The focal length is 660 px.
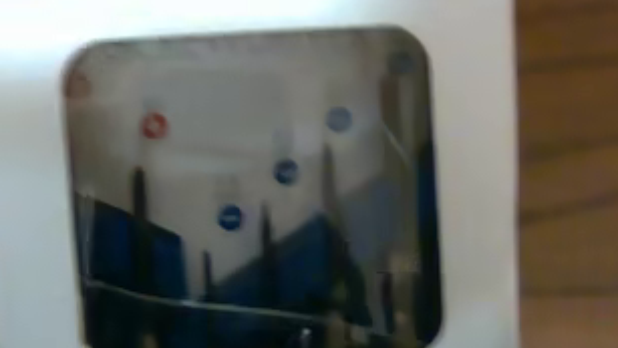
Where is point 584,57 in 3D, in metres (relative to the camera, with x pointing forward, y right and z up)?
(0.120, 0.048, 0.020)

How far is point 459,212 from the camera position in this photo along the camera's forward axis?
0.091 m

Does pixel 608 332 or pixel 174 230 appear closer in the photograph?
pixel 174 230

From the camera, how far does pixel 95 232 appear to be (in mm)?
91

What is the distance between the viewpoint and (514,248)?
9.3cm

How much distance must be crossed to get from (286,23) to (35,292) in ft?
0.156

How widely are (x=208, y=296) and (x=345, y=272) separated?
2.0 cm

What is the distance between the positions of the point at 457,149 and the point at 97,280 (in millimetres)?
53

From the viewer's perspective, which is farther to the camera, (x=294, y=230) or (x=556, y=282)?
(x=556, y=282)

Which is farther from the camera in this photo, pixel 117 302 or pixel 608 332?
pixel 608 332

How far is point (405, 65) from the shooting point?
9.5 cm

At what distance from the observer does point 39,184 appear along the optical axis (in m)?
0.080

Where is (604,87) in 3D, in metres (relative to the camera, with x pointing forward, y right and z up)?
(0.121, 0.052, 0.015)

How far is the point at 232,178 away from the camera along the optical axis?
0.319 ft

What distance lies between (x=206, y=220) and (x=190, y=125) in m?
0.014

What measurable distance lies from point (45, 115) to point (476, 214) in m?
0.059

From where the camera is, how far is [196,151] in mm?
96

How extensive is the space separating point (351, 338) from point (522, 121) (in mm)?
52

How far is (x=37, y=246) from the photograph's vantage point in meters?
0.080

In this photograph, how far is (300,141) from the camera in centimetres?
9.9

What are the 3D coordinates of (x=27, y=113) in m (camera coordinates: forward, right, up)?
(0.079, -0.036, 0.008)
